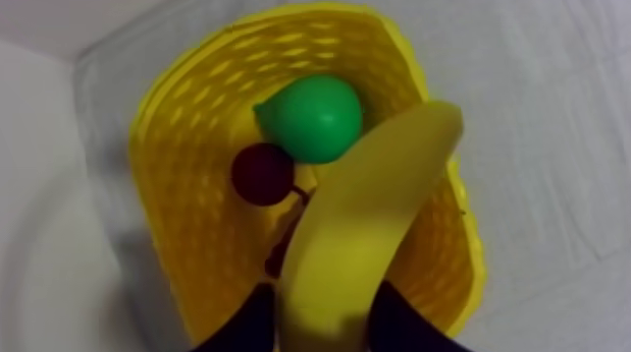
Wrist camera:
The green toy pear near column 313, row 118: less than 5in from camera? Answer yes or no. no
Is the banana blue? No, it's yellow
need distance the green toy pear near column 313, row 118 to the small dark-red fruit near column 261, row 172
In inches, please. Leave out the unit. 2.4
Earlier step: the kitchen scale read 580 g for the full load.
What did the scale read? 580 g
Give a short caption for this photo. Banana held over a yellow fruit basket
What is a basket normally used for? Holding or carrying things
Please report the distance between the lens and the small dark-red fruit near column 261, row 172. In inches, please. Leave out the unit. 11.8
